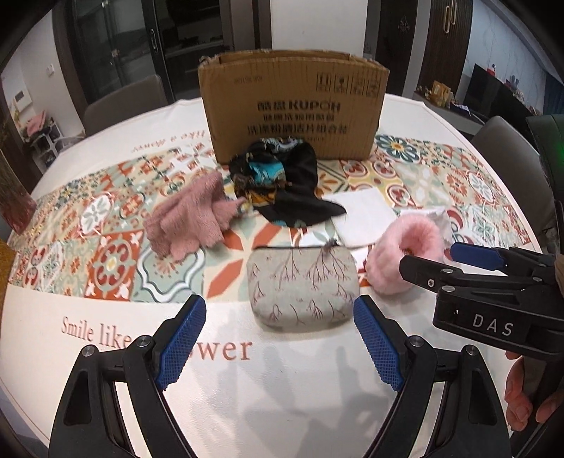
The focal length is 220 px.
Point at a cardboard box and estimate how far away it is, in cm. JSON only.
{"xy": [324, 97], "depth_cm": 21.6}
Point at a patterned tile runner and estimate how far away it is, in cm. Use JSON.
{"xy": [110, 250], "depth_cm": 22.8}
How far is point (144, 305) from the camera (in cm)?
19.0
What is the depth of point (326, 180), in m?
0.281
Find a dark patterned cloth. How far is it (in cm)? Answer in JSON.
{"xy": [275, 174], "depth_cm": 22.8}
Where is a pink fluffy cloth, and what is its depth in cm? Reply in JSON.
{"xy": [414, 234], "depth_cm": 18.1}
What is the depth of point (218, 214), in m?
0.223
